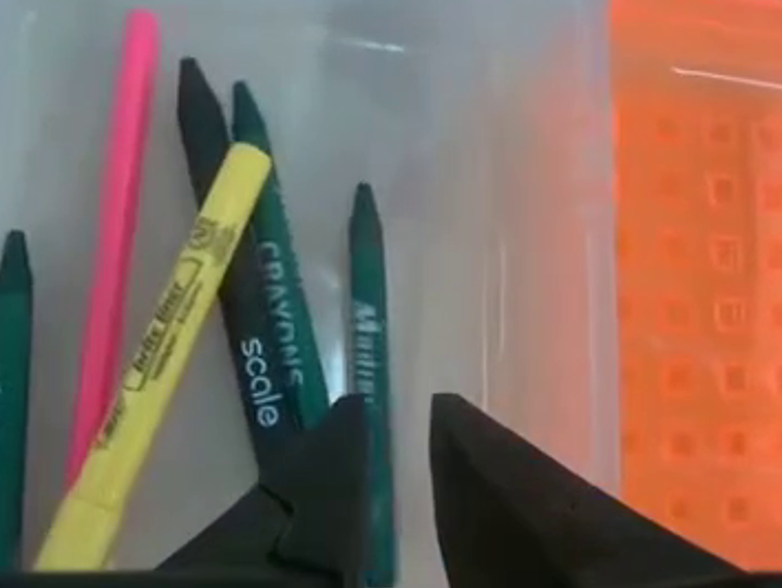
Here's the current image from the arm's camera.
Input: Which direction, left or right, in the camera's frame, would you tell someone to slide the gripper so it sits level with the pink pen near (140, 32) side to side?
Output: Left
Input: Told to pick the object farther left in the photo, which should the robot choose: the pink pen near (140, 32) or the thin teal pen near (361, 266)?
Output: The pink pen
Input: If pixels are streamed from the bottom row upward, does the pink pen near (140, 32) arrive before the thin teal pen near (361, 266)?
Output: No
